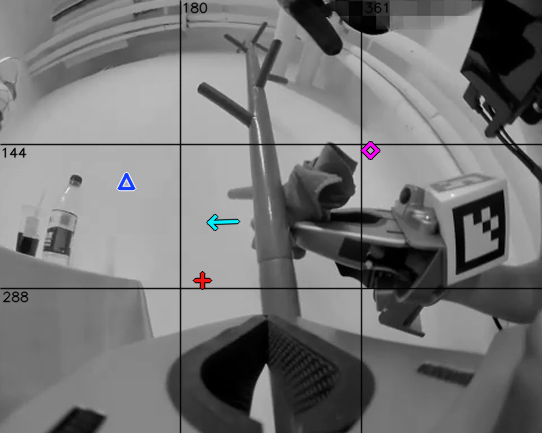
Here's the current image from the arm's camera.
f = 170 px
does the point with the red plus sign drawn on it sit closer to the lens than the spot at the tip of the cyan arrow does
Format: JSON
{"result": true}
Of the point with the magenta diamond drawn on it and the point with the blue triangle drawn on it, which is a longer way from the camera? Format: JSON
{"result": "point with the magenta diamond drawn on it"}
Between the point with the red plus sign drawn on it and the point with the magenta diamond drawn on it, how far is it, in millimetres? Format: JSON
{"result_mm": 853}
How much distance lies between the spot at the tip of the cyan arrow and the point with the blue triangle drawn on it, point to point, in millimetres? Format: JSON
{"result_mm": 307}
